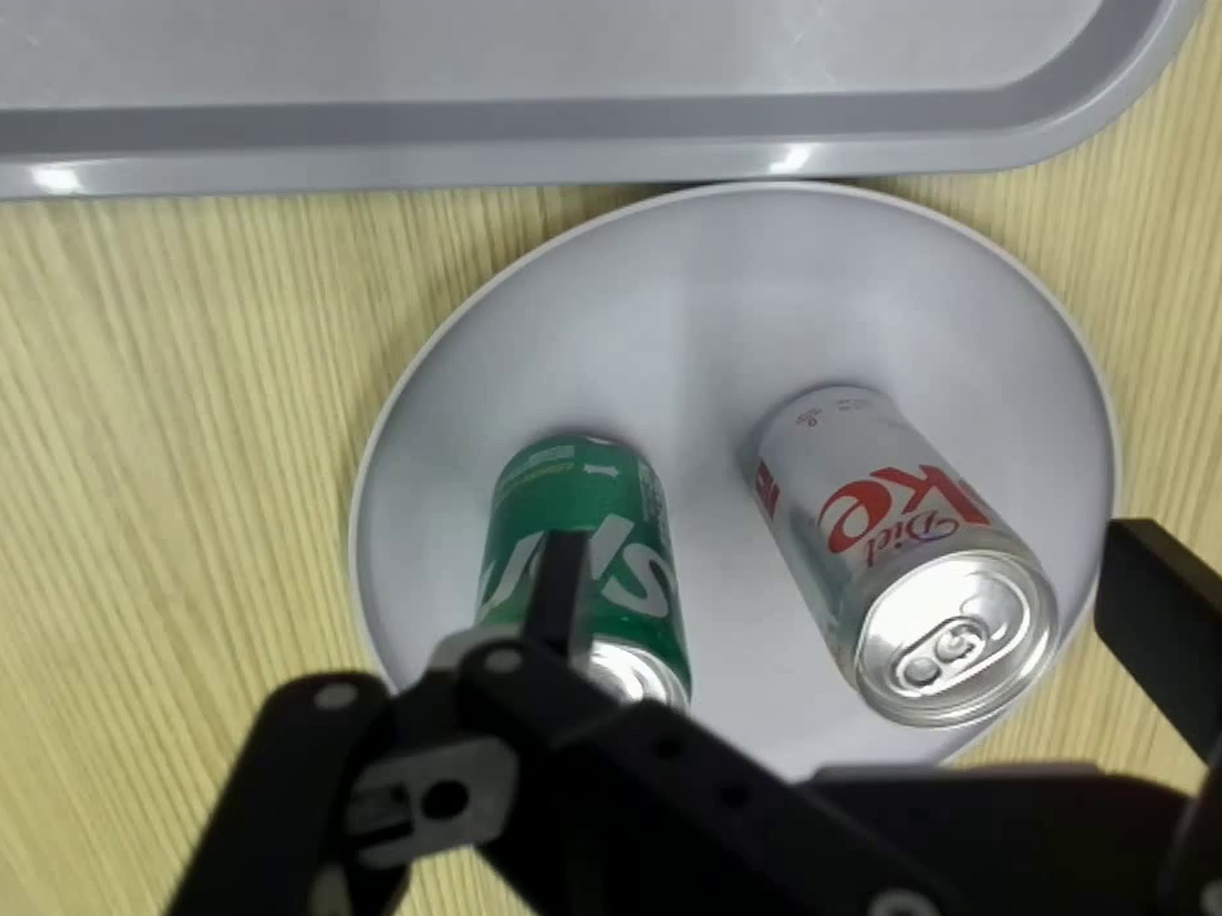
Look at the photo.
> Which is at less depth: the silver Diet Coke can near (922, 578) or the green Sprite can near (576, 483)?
The silver Diet Coke can
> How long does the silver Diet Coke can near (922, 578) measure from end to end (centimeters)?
11.2 centimeters
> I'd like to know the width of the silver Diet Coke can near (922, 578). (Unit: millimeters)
52 millimeters
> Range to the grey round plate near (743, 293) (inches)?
11.6 inches
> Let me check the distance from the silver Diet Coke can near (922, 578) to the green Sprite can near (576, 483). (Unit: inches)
4.1 inches
